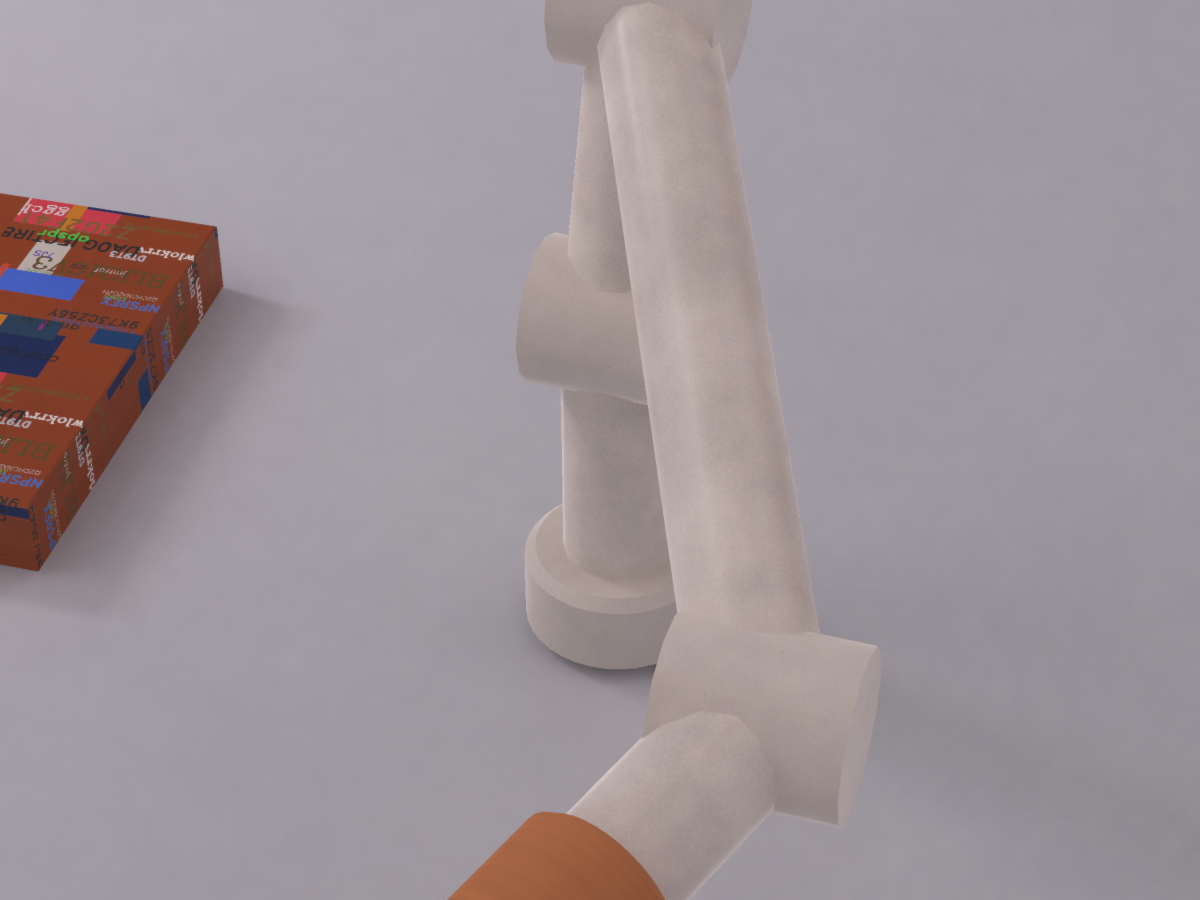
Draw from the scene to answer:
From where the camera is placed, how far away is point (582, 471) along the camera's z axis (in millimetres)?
969

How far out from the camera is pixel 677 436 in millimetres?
811

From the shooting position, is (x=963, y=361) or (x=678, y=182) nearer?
(x=678, y=182)

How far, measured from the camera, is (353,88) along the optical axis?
4.350 feet

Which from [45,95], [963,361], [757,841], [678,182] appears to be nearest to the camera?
[678,182]

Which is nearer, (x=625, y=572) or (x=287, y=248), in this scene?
(x=625, y=572)

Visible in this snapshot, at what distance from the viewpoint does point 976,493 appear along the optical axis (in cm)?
108.7

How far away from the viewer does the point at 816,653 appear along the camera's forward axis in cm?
76.7

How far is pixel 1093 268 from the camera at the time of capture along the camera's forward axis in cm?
120.7

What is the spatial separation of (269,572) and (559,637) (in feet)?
0.404

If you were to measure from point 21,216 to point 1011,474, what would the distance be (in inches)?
17.13

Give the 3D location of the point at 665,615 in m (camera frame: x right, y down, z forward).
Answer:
(0.024, 0.060, 0.992)

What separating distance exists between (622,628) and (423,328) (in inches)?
9.15

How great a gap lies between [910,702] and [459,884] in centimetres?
18.2

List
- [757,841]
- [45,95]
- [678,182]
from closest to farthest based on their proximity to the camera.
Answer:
[678,182] < [757,841] < [45,95]

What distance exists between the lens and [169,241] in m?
1.167

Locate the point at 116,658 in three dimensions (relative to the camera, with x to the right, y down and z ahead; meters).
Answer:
(-0.178, 0.077, 1.014)

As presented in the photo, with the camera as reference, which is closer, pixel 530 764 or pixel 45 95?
pixel 530 764

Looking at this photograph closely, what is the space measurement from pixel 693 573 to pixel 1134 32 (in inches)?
26.27

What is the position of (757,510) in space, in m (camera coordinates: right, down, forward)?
(0.045, 0.017, 0.794)

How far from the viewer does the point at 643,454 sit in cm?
96.1

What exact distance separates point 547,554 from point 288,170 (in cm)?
33.7

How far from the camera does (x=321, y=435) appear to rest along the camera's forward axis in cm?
111.6
